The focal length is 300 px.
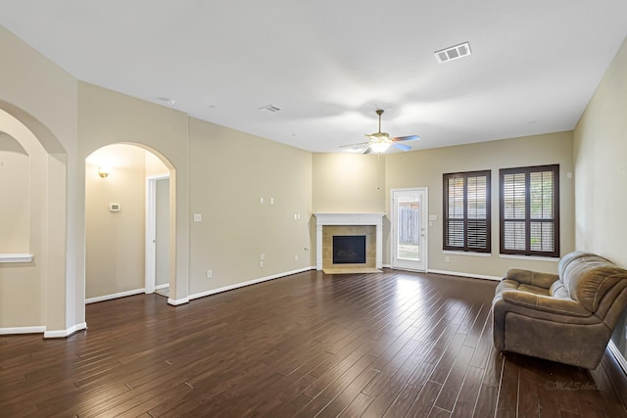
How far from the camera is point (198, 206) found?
510 centimetres

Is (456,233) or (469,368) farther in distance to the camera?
(456,233)

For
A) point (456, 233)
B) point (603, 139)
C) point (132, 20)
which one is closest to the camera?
point (132, 20)

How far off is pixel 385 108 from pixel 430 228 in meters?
3.87

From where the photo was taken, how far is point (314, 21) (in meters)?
2.53

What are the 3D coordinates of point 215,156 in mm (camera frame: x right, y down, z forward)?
(-1783, -958, 5402)

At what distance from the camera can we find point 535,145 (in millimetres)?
6133

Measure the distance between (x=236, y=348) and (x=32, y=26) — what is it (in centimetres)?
360

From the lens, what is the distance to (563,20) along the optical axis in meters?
2.51

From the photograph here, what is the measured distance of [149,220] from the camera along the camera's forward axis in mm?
5465

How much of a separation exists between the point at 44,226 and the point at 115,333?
1562 millimetres

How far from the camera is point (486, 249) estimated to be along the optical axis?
6.62m

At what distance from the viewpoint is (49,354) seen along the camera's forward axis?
10.1 feet

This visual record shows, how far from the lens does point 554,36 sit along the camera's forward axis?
9.00 ft

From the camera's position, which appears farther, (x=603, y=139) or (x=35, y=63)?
(x=603, y=139)

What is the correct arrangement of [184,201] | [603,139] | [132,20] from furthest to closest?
1. [184,201]
2. [603,139]
3. [132,20]

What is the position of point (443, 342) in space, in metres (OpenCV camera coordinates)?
(1.48, 1.51, 3.39)

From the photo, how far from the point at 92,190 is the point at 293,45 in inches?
164

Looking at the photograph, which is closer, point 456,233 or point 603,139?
point 603,139

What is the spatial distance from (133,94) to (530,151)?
7291 mm

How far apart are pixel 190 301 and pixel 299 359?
2.69 metres

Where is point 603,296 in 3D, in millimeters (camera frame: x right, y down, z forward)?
(2569, 771, 2639)

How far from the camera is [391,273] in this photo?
718 centimetres
